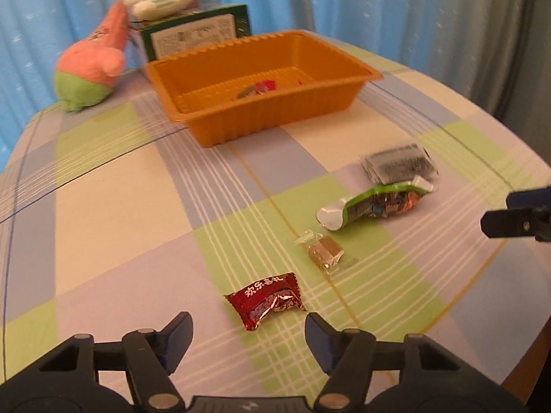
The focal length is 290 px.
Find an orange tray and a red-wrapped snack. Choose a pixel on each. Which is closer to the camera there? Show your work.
Orange tray: at (197, 85), depth ~ 40.6 cm
Red-wrapped snack: at (277, 293), depth ~ 19.6 cm
Comparison: 19.6 < 40.6
Answer: red-wrapped snack
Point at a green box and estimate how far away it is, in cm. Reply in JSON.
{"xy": [158, 39], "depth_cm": 38.5}
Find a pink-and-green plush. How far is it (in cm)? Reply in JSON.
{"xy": [88, 67], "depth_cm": 39.7}
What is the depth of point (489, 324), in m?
0.170
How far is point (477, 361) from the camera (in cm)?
15.6
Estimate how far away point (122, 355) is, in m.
0.084
